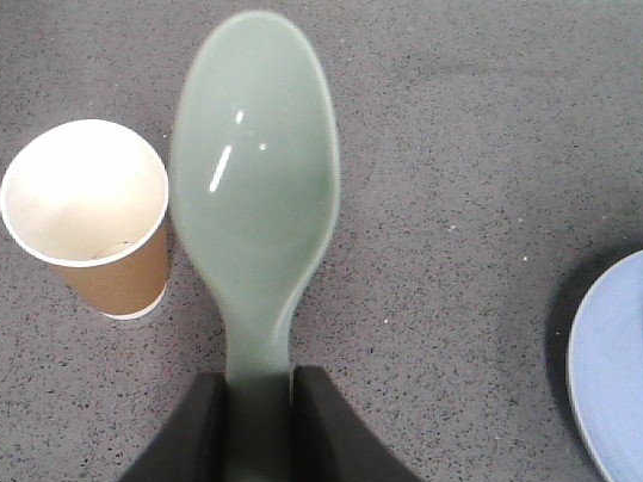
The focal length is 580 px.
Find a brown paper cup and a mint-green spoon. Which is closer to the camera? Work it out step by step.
Brown paper cup: pixel (84, 191), depth ≈ 36.6 cm
Mint-green spoon: pixel (253, 149), depth ≈ 12.5 cm
Comparison: 12.5 < 36.6
Closer to the camera: mint-green spoon
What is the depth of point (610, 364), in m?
0.40
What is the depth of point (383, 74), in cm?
52.4
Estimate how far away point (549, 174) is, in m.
0.48
